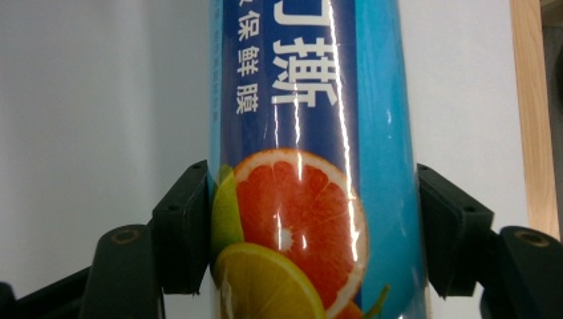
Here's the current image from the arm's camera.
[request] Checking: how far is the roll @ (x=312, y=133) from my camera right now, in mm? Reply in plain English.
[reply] The camera is separated from the roll @ (x=312, y=133) by 65 mm.
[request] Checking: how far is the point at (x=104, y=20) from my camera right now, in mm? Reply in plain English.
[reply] Relative to the camera, the point at (x=104, y=20) sits at a depth of 174 mm.
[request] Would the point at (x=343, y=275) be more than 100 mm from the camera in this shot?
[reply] No
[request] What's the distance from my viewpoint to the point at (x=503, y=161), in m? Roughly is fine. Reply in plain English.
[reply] Looking through the camera, the point at (x=503, y=161) is about 0.30 m away.
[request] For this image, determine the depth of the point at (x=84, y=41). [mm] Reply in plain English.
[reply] Looking through the camera, the point at (x=84, y=41) is about 171 mm away.
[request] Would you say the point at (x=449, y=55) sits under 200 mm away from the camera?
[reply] No
